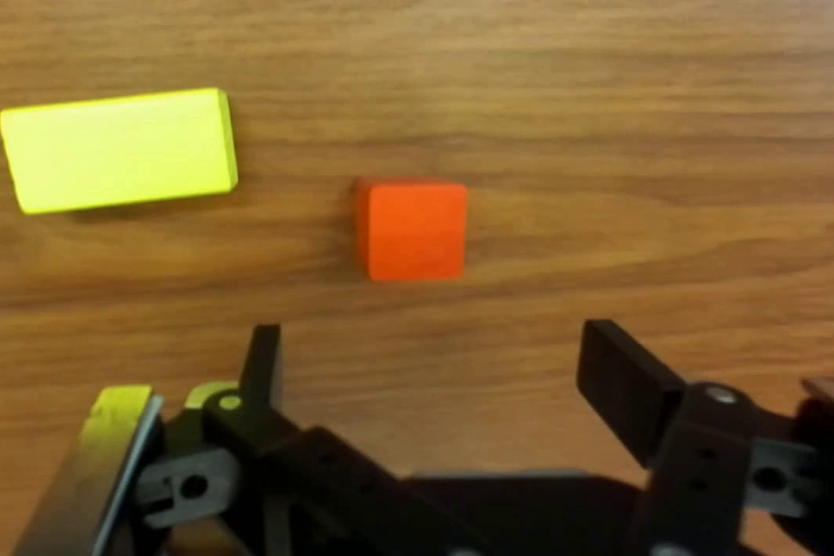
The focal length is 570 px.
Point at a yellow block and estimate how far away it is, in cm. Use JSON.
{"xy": [100, 153], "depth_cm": 16.3}
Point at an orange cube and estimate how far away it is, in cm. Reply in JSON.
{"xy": [409, 209], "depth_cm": 17.1}
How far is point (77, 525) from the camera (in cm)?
8.2
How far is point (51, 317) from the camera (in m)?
0.210
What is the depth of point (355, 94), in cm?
19.6
